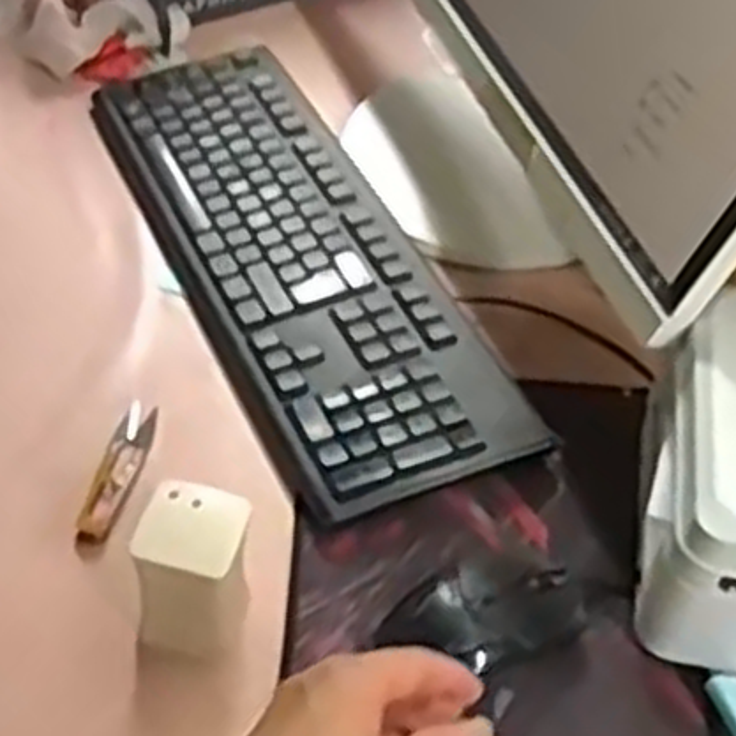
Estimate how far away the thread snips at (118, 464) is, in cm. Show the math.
Opposite edges: (140, 402), (81, 543)
True size ~ 9.0 cm
Apparent size = sqrt((140 - 81)**2 + (543 - 402)**2) = 153 px
Focal length ~ 1240 px
Distance from the camera = focal length * true size / apparent size = 1240 * 9.0 / 153 = 72.9 cm
